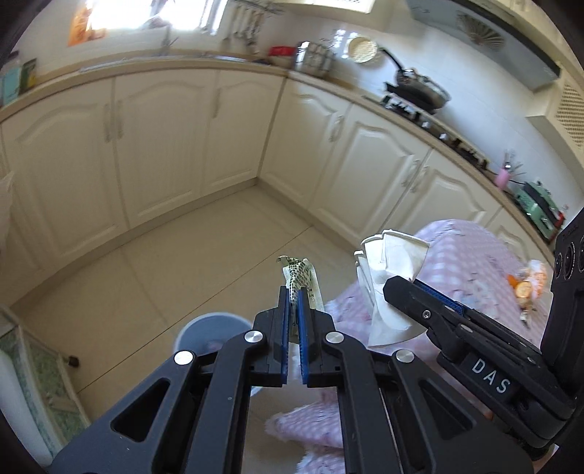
From where the picture was taken, the surface at [318, 183] is about 118 centimetres away.
From the viewpoint of this photo, the surface at [317, 58] is 109 centimetres away.
The photo places the surface at [333, 193] at a depth of 115 centimetres.
Seen from the camera, of the surface at [126, 233] and the surface at [175, 86] the further one is the surface at [126, 233].
The surface at [345, 202] is at a depth of 113 centimetres.
